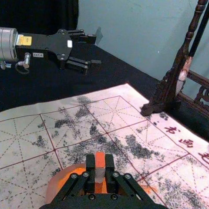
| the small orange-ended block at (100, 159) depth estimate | 14.9 cm |
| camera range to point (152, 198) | 22.5 cm |
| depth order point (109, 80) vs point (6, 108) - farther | point (109, 80) |
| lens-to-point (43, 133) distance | 29.4 cm |
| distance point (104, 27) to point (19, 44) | 48.4 cm |
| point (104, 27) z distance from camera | 69.1 cm |
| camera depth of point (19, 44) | 27.8 cm |
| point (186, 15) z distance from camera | 41.6 cm |
